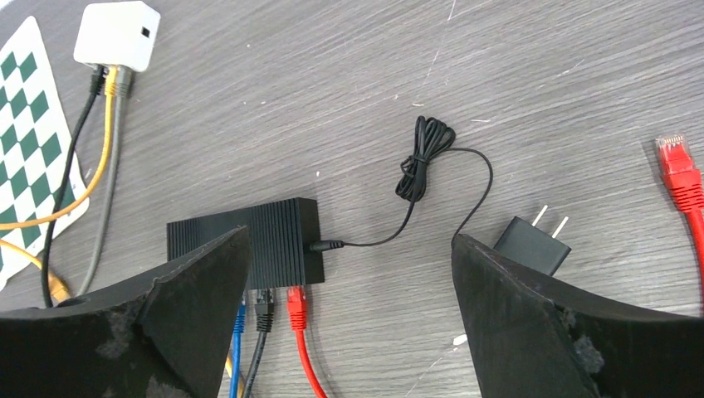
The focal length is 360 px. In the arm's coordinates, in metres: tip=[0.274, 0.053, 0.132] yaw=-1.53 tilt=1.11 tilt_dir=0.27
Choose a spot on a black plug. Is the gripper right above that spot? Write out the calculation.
Black plug: at (264, 300)
Going straight down, the gripper lands at: (420, 251)
Gap right in the picture ≈ -0.121 m
Gap up in the picture ≈ -0.038 m
Picture right, in the arm's axes = (cos(yaw), sin(yaw)) = (cos(-1.53), sin(-1.53)) = (0.041, -0.999)
Picture up, in the arm's axes = (-sin(yaw), cos(yaw)) = (0.999, 0.041)
Move = gap right × picture right + gap up × picture up = -0.121 × (0.041, -0.999) + (-0.038) × (0.999, 0.041) = (-0.043, 0.119) m
Goal = tip + move = (0.274, 0.053) + (-0.043, 0.119) = (0.231, 0.172) m
Length of the move = √((-0.043)² + 0.119²) = 0.127 m
Lined up (within 0.02 m)? 0.127 ≥ 0.02, so no
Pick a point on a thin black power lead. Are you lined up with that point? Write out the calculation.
Thin black power lead: at (365, 245)
Going straight down, the gripper lands at: (420, 251)
Gap right in the picture ≈ -0.033 m
Gap up in the picture ≈ 0.003 m
Picture right, in the arm's axes = (cos(yaw), sin(yaw)) = (cos(-1.53), sin(-1.53)) = (0.041, -0.999)
Picture up, in the arm's axes = (-sin(yaw), cos(yaw)) = (0.999, 0.041)
Move = gap right × picture right + gap up × picture up = -0.033 × (0.041, -0.999) + 0.003 × (0.999, 0.041) = (0.002, 0.033) m
Goal = tip + move = (0.274, 0.053) + (0.002, 0.033) = (0.276, 0.086) m
Length of the move = √(0.002² + 0.033²) = 0.033 m
Lined up (within 0.02 m)? 0.033 ≥ 0.02, so no
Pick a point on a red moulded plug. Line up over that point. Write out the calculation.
Red moulded plug: at (296, 300)
Going straight down, the gripper lands at: (420, 251)
Gap right in the picture ≈ -0.092 m
Gap up in the picture ≈ -0.036 m
Picture right, in the arm's axes = (cos(yaw), sin(yaw)) = (cos(-1.53), sin(-1.53)) = (0.041, -0.999)
Picture up, in the arm's axes = (-sin(yaw), cos(yaw)) = (0.999, 0.041)
Move = gap right × picture right + gap up × picture up = -0.092 × (0.041, -0.999) + (-0.036) × (0.999, 0.041) = (-0.040, 0.090) m
Goal = tip + move = (0.274, 0.053) + (-0.040, 0.090) = (0.234, 0.143) m
Length of the move = √((-0.040)² + 0.090²) = 0.098 m
Lined up before the move (within 0.02 m)? 0.098 ≥ 0.02, so no
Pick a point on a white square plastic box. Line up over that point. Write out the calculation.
White square plastic box: at (116, 33)
Going straight down, the gripper lands at: (420, 251)
Gap right in the picture ≈ -0.322 m
Gap up in the picture ≈ 0.242 m
Picture right, in the arm's axes = (cos(yaw), sin(yaw)) = (cos(-1.53), sin(-1.53)) = (0.041, -0.999)
Picture up, in the arm's axes = (-sin(yaw), cos(yaw)) = (0.999, 0.041)
Move = gap right × picture right + gap up × picture up = -0.322 × (0.041, -0.999) + 0.242 × (0.999, 0.041) = (0.229, 0.332) m
Goal = tip + move = (0.274, 0.053) + (0.229, 0.332) = (0.503, 0.385) m
Length of the move = √(0.229² + 0.332²) = 0.403 m
Lined up before the move (within 0.02 m)? 0.403 ≥ 0.02, so no
